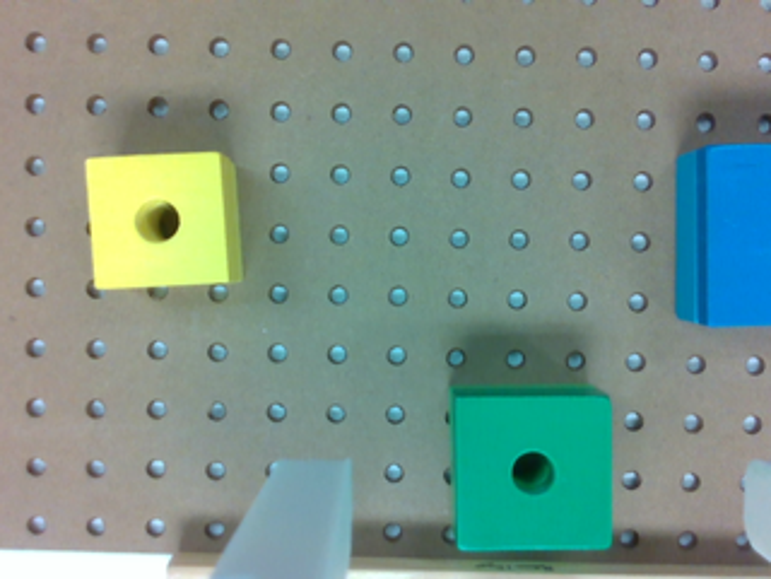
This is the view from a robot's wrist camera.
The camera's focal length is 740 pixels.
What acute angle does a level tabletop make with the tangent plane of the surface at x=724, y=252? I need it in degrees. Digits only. 3
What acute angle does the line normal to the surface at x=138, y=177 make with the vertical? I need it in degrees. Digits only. 1
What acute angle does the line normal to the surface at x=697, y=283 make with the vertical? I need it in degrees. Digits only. 85
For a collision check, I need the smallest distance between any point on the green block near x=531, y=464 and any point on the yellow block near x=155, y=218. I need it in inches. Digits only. 3.6
